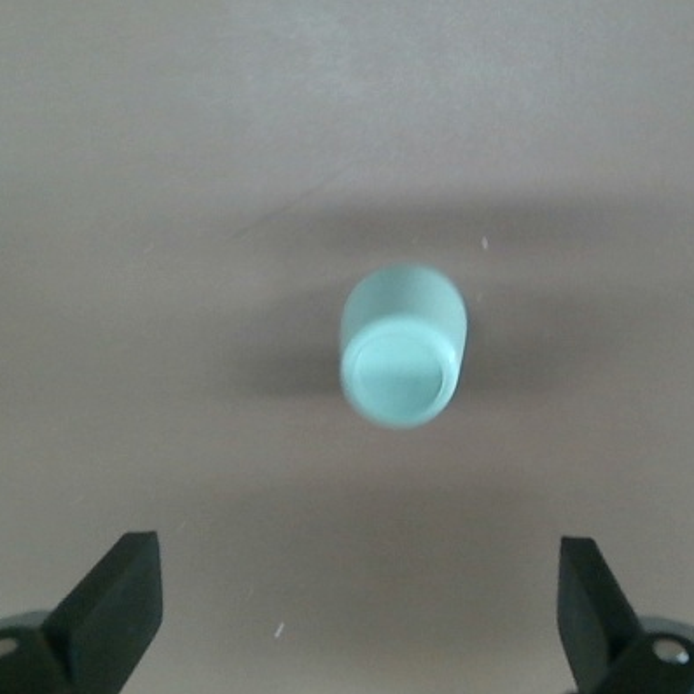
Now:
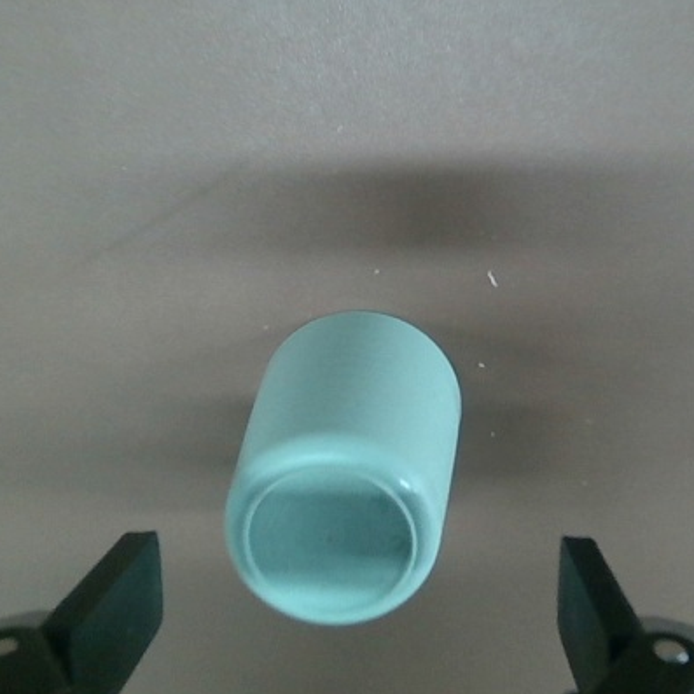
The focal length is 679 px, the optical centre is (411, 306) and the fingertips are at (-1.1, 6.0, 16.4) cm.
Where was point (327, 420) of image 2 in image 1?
[392, 309]
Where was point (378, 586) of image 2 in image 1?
[421, 398]
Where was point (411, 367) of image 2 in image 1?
[441, 292]
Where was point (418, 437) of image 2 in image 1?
[445, 324]
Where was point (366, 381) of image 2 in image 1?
[414, 297]
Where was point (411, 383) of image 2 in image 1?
[441, 301]
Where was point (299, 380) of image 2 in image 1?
[372, 297]
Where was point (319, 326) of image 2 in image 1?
[378, 272]
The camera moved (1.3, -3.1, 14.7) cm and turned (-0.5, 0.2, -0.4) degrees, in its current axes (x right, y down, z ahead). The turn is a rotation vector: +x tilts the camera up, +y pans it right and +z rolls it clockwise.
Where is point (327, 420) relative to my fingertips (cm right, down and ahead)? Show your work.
Same point in image 1: (392, 309)
Lens distortion: small
Without the rotation = (392, 309) rotated by (0.5, -0.2, 0.4) degrees = (390, 303)
Parallax in y = 303 - 420 = -117 px
Pixels from centre = 303 - 306 = -3 px
Depth = (focal length × move down - pixels from centre × move ahead) / parallax = (679 × (-3.1) - (-3) × 14.7) / (-117) = (-2104.9 - (-44.1)) / (-117) = -2060.8 / (-117) = 17.6 cm
Right of the camera = (x - centre x) × depth / focal length = (327 - 411) × 17.6 / 679 = -2.2 cm
Down from the camera = (y - centre y) × depth / focal length = (420 - 306) × 17.6 / 679 = 3.0 cm
Offset = (right, down, depth) - fingertips = (-2.2, 3.0, 17.6) - (-1.1, 6.0, 16.4) = (-1.1, -3.0, 1.2) cm
Is that point where the fingertips would close? no
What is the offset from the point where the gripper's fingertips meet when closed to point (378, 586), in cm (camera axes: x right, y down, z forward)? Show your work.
Same point in image 1: (421, 398)
Lens distortion: small
Without the rotation = (421, 398) rotated by (0.5, -0.2, 0.4) degrees = (418, 392)
Parallax in y = 392 - 586 = -194 px
Pixels from centre = 392 - 306 = 86 px
Depth = (focal length × move down - pixels from centre × move ahead) / parallax = (679 × (-3.1) - 86 × 14.7) / (-194) = (-2104.9 - 1264.2) / (-194) = -3369.1 / (-194) = 17.4 cm
Right of the camera = (x - centre x) × depth / focal length = (378 - 411) × 17.4 / 679 = -0.8 cm
Down from the camera = (y - centre y) × depth / focal length = (586 - 306) × 17.4 / 679 = 7.2 cm
Offset = (right, down, depth) - fingertips = (-0.8, 7.2, 17.4) - (-1.1, 6.0, 16.4) = (0.3, 1.2, 1.0) cm
Is that point where the fingertips would close? maybe
